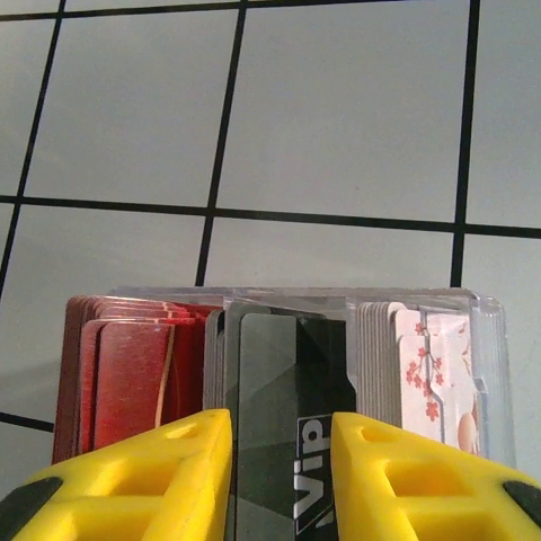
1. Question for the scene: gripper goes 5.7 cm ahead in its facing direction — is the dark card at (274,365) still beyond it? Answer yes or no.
no
